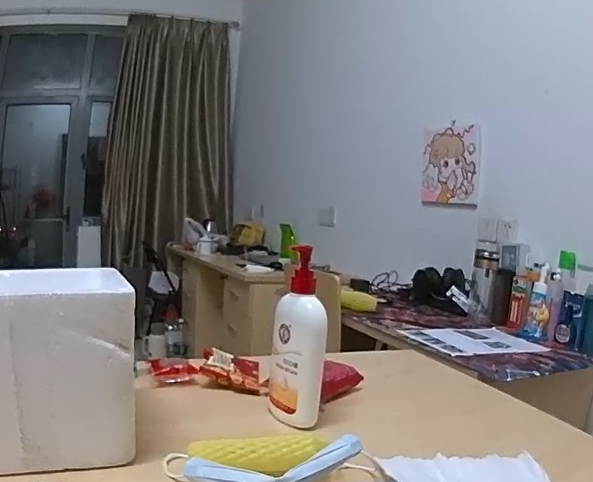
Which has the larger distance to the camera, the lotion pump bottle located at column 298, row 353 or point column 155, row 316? My answer is point column 155, row 316.
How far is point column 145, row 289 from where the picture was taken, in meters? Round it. It's 3.1 m away.
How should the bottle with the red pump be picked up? Grip it around the body and keep it upright, without pressing down on the pump.
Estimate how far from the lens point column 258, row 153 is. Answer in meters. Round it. Close to 3.4 m.
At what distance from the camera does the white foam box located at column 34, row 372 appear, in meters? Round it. The camera is 0.3 m from the white foam box located at column 34, row 372.
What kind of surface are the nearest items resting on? A light wood-coloured tabletop
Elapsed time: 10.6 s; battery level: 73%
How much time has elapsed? The elapsed time is 10.6 s.
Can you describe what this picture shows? A room with a white foam box, a white bottle with a red pump, a blue face mask and a bumpy yellow item on a table, with cluttered desks, a curtain and a cartoon picture on the wall behind.
